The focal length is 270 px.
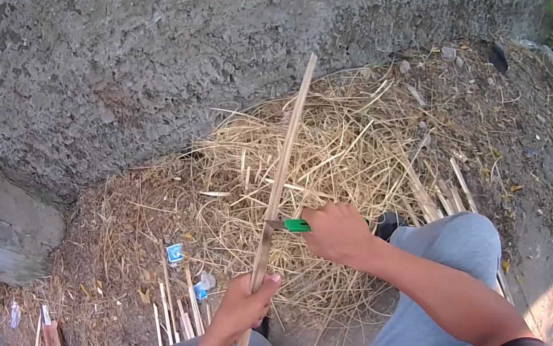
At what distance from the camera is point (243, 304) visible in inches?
12.99

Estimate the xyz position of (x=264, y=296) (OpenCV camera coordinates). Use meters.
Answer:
(-0.018, 0.173, 0.359)

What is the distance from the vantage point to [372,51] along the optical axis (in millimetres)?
1008

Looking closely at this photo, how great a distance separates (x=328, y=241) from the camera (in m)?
0.375

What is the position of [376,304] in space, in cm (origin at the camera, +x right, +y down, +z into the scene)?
(30.2, 39.4, 71.9)

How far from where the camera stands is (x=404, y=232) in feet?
2.320

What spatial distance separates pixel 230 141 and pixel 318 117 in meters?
0.342

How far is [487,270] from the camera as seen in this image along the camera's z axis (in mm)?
291

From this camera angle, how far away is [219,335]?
0.991ft

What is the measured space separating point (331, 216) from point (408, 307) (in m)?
0.197

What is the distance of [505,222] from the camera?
0.695m

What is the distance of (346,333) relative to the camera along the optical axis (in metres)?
0.682

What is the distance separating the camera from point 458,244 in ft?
1.051

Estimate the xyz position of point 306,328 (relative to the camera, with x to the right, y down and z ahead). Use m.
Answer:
(0.086, 0.457, 0.713)
